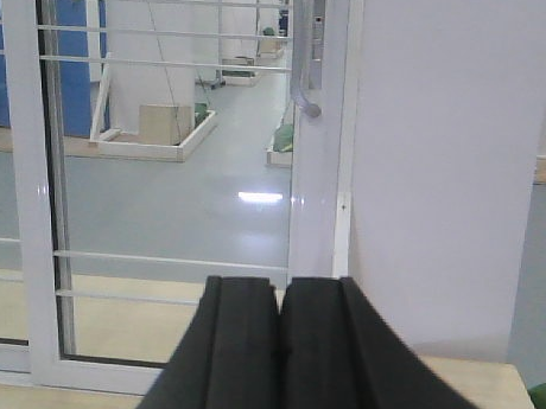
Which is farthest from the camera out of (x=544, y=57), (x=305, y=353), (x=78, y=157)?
(x=78, y=157)

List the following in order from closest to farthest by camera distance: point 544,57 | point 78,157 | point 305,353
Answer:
1. point 305,353
2. point 544,57
3. point 78,157

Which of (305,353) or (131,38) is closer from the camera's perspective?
(305,353)

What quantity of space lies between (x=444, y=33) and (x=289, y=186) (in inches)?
18.52

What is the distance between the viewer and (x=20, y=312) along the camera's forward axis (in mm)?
1546

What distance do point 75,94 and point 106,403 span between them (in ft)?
2.62

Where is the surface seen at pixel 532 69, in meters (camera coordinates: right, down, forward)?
(0.550, -0.288, 1.245)

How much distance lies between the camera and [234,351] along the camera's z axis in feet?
0.29

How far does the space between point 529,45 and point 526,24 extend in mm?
45

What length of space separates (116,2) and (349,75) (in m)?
0.54

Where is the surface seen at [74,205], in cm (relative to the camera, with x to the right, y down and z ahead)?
(-48.2, 0.2, 144.3)

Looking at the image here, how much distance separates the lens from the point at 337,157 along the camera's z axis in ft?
4.27

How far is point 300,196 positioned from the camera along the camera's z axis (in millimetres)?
1329

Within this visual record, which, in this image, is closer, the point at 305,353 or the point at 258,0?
the point at 305,353

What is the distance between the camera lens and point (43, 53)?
1.34 m

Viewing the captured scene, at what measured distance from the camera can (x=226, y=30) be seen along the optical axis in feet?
4.22

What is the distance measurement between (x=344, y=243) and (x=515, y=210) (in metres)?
0.38

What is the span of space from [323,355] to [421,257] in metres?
1.30

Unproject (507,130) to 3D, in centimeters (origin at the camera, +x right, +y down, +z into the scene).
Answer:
(50.5, -15.9, 127.0)

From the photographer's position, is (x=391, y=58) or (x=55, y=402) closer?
(x=391, y=58)

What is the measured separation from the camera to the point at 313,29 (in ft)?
4.09

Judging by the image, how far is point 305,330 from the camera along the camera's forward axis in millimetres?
95

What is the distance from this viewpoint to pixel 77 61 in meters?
1.33
